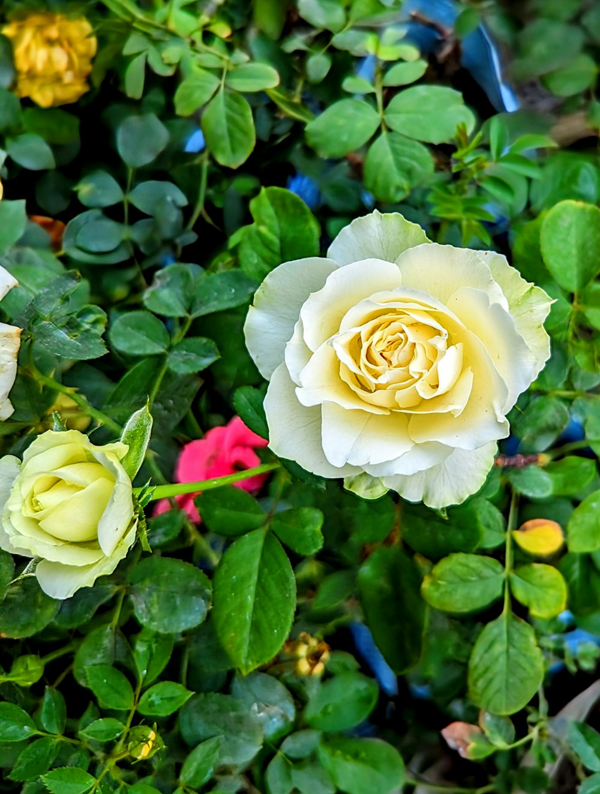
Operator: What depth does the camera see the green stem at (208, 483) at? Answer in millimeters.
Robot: 315
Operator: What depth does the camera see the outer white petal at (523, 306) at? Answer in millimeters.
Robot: 289
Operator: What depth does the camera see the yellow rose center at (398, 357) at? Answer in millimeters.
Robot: 280
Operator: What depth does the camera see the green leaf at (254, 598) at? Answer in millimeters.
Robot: 333
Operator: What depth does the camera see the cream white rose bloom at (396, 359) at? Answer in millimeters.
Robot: 280
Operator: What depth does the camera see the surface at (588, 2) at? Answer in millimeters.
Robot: 436
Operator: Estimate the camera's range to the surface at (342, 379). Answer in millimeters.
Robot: 281
